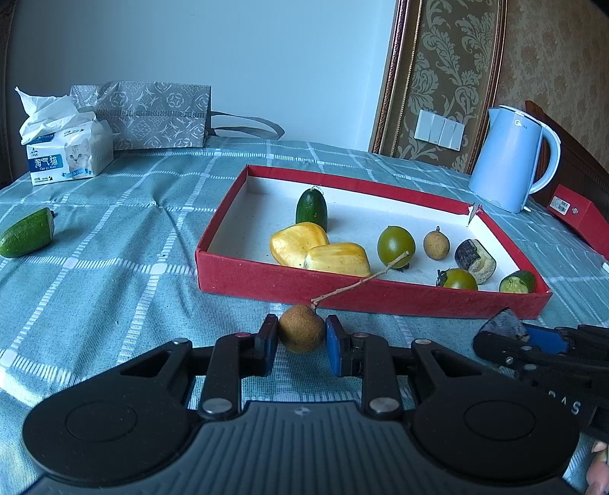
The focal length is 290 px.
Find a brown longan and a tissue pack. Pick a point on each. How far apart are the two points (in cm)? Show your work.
Brown longan: at (302, 333), depth ~ 14.0 cm
Tissue pack: at (69, 152), depth ~ 28.7 cm
Difference in the image plane ~ 38.2 cm
Depth difference = 28.7 - 14.0 = 14.7 cm
Distance = sqrt(difference in the image plane**2 + depth difference**2) = sqrt(38.2**2 + 14.7**2) = 40.9 cm
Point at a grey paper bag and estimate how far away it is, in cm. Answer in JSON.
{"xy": [152, 114], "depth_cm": 41.5}
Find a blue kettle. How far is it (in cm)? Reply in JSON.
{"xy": [510, 158], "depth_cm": 48.0}
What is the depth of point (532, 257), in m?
0.336
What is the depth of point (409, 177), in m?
0.523
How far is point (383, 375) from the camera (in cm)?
7.3
